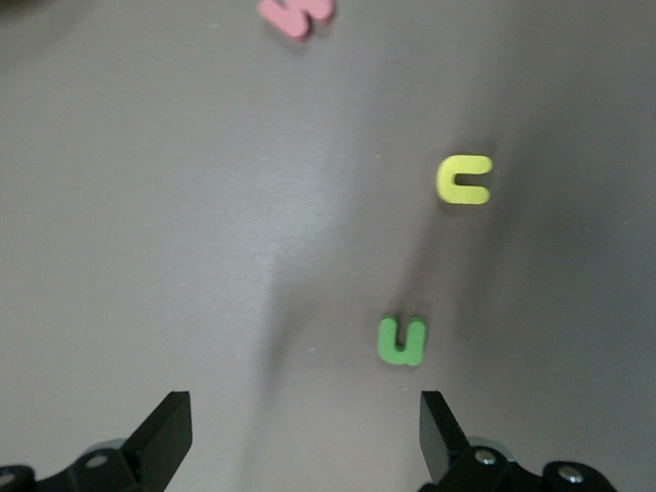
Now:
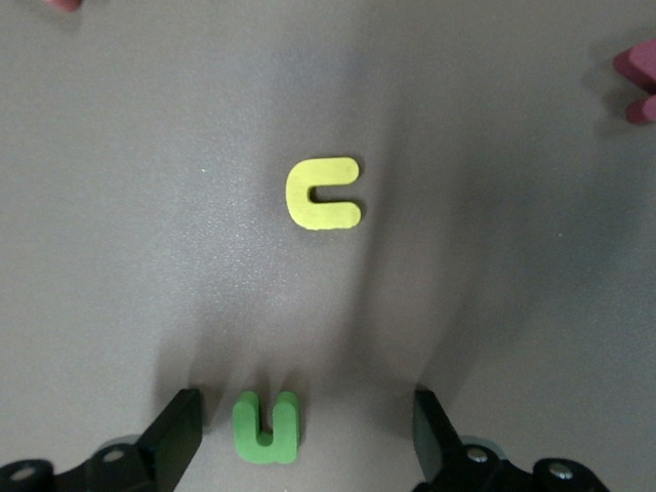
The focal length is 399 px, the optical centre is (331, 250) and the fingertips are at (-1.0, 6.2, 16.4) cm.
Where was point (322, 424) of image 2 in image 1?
[441, 341]
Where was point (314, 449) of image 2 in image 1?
[432, 358]
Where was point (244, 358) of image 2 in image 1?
[387, 290]
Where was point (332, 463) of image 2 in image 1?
[445, 370]
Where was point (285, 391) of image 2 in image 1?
[416, 315]
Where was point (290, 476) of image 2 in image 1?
[412, 376]
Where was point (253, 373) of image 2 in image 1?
[393, 302]
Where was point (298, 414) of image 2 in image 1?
[426, 331]
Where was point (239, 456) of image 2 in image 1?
[381, 357]
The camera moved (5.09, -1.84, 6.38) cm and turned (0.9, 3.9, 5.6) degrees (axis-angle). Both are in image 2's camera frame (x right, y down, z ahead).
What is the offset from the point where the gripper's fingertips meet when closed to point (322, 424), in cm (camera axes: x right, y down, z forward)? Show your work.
Match in image 1: (441, 341)
Lens distortion: small
Corrected for the turn = (441, 341) rotated by (-0.9, -3.9, -5.6) degrees = (421, 336)
Disparity in x = 421 − 322 = 99 px
Pixels from centre = 421 − 331 = 90 px
Depth = (focal length × move right − pixels from centre × move ahead) ÷ disparity = (399 × 5.09 − 90 × 6.38) ÷ 99 = (2030.91 − 574.2) ÷ 99 = 1456.71 ÷ 99 = 14.7 cm
Right of the camera = (x − centre x) × depth ÷ focal length = (322 − 331) × 14.7 ÷ 399 = -0.3 cm
Down from the camera = (y − centre y) × depth ÷ focal length = (424 − 250) × 14.7 ÷ 399 = 6.4 cm
Offset = (right, down, depth) − fingertips = (-0.3, 6.4, 14.7) − (-1.0, 6.2, 16.4) = (0.7, 0.2, -1.7) cm
Between the fingers? yes
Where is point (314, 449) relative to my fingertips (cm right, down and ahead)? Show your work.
Match in image 1: (432, 358)
Lens distortion: small
Corrected for the turn = (432, 358) rotated by (-0.9, -3.9, -5.6) degrees = (414, 354)
Disparity in x = 414 − 314 = 100 px
Pixels from centre = 414 − 331 = 83 px
Depth = (focal length × move right − pixels from centre × move ahead) ÷ disparity = (399 × 5.09 − 83 × 6.38) ÷ 100 = (2030.91 − 529.54) ÷ 100 = 1501.37 ÷ 100 = 15.0 cm
Right of the camera = (x − centre x) × depth ÷ focal length = (314 − 331) × 15.0 ÷ 399 = -0.6 cm
Down from the camera = (y − centre y) × depth ÷ focal length = (449 − 250) × 15.0 ÷ 399 = 7.5 cm
Offset = (right, down, depth) − fingertips = (-0.6, 7.5, 15.0) − (-1.0, 6.2, 16.4) = (0.4, 1.3, -1.4) cm
Between the fingers? maybe
